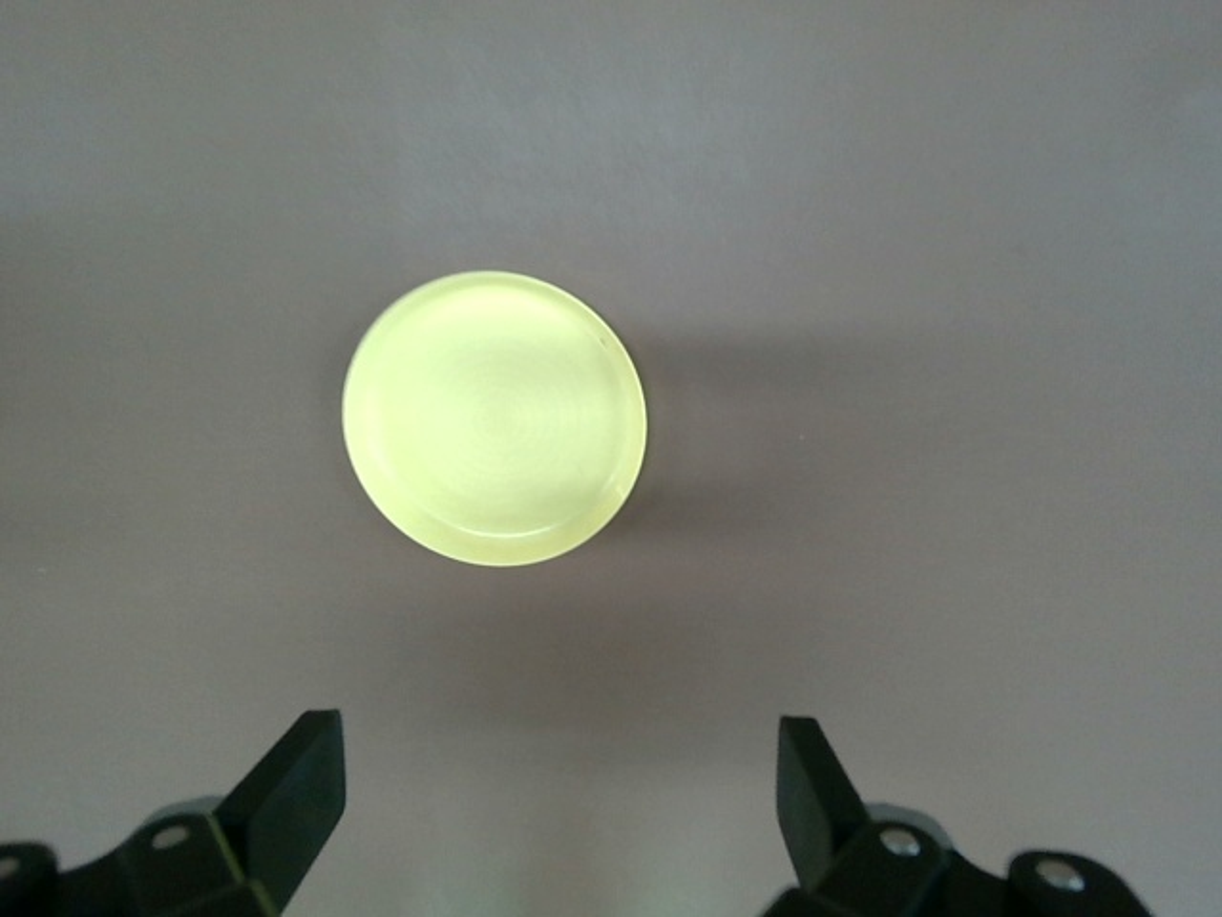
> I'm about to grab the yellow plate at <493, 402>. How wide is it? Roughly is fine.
7 in, roughly.
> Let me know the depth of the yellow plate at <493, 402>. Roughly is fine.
It's 18 in away.
